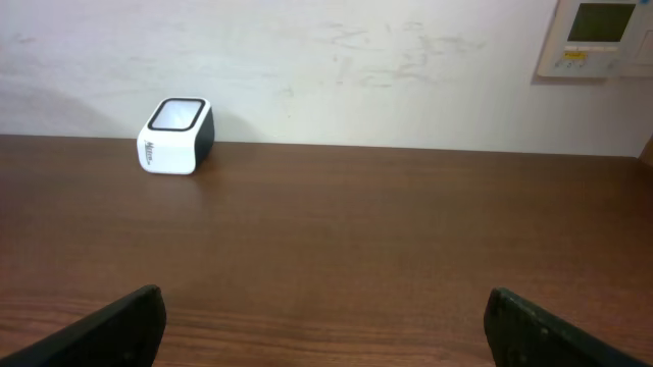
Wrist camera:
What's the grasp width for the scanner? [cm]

11.7 centimetres

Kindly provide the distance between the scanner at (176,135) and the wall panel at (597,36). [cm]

68.9 centimetres

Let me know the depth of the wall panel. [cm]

53.5 centimetres

